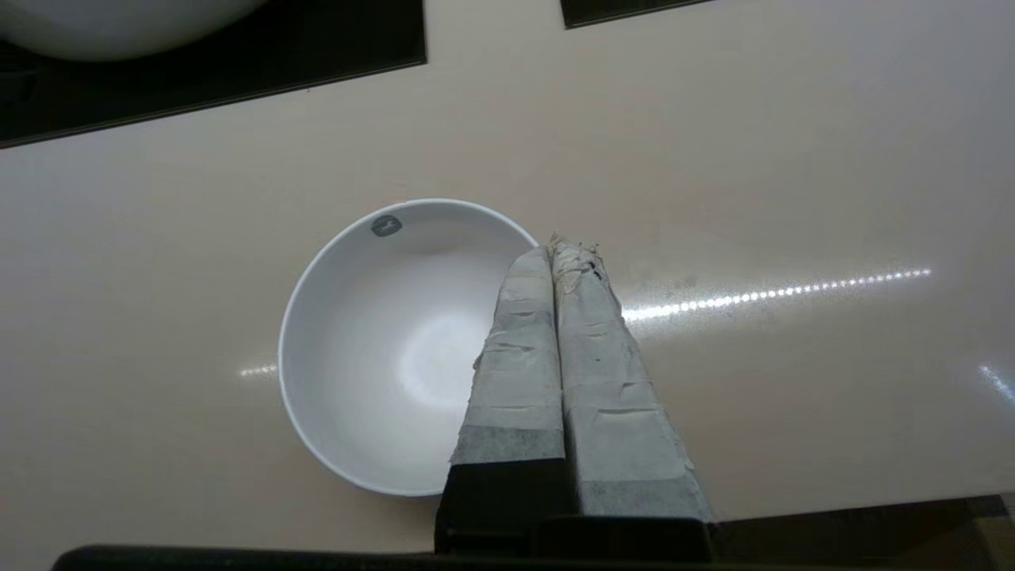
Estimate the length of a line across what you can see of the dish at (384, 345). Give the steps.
Physical span ≈ 11.4 cm
Endpoints: (335, 474), (441, 199)
Span in the image = √((441 - 335)² + (474 - 199)²) = 295 px
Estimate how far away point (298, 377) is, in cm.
20.2
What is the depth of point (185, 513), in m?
0.25
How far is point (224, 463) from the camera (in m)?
0.25
